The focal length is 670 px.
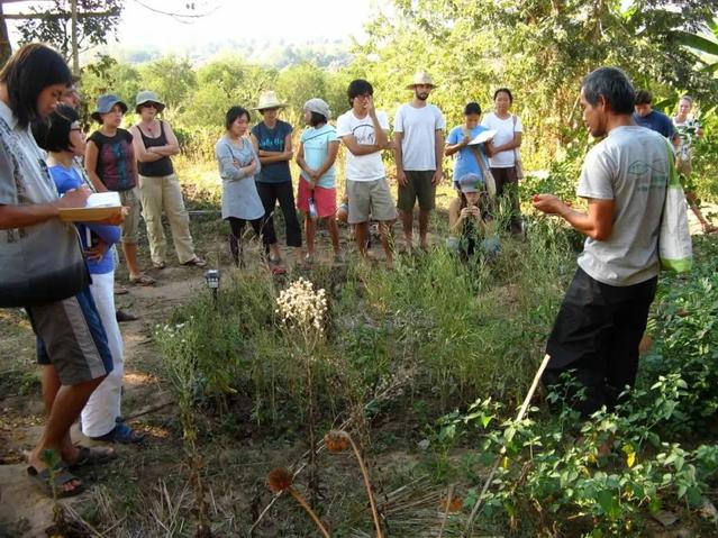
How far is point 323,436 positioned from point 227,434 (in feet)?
1.71

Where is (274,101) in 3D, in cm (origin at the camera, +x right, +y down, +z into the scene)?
(-82, -162, 652)

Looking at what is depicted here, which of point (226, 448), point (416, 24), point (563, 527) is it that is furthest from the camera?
point (416, 24)

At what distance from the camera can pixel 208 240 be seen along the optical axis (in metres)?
7.98

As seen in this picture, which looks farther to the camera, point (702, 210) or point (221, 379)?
point (702, 210)

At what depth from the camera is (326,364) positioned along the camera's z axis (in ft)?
11.6

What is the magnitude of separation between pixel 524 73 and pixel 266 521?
1110 centimetres

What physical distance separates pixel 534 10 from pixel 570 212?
1089 cm

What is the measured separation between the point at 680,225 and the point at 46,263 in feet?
8.31

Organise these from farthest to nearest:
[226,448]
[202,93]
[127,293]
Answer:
[202,93], [127,293], [226,448]

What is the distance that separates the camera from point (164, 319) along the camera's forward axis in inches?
206

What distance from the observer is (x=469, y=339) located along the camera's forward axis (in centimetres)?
362

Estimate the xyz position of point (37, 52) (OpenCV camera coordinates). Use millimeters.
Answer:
(-1238, -836, 2591)

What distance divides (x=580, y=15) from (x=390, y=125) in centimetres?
437

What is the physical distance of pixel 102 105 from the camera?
19.2 feet

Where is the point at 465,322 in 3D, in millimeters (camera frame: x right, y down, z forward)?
(596, 301, 3753)

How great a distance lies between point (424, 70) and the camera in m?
15.3

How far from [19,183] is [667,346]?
296cm

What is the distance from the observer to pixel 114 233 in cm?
324

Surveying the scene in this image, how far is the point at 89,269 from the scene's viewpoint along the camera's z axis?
322 centimetres

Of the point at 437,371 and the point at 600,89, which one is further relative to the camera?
the point at 437,371

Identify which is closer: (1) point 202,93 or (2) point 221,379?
(2) point 221,379

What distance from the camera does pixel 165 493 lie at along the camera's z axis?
2.77 metres
